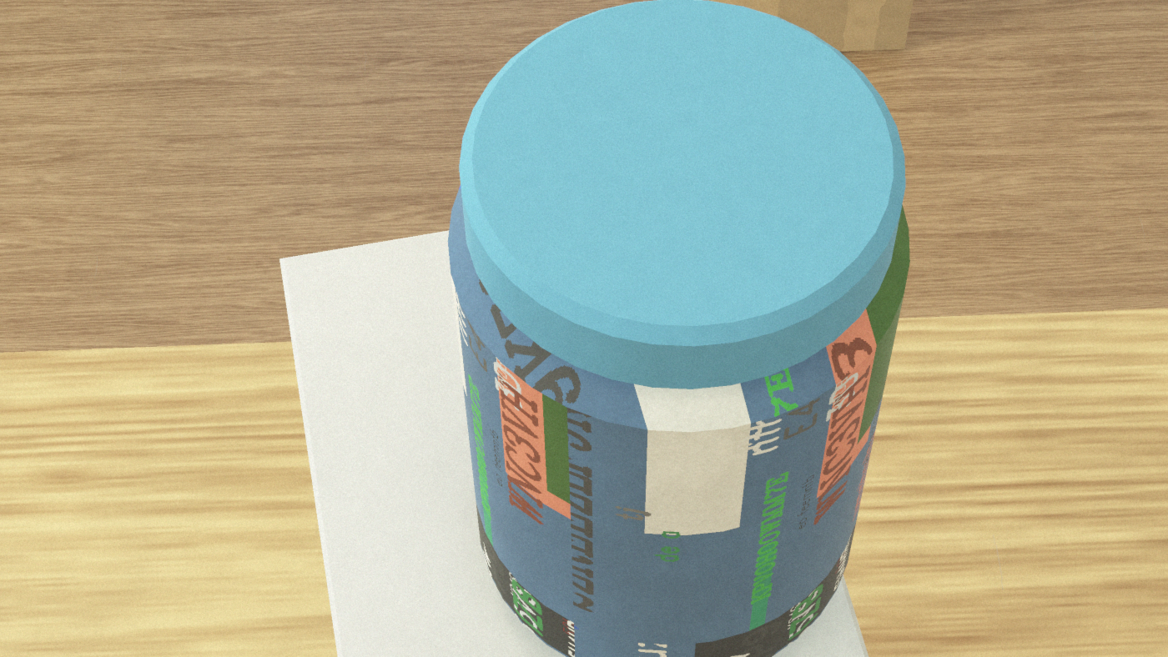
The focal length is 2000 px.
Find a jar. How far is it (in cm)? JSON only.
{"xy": [675, 325], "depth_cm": 27.6}
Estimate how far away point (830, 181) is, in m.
0.290
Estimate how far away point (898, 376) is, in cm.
75.3
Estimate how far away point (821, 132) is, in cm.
29.6
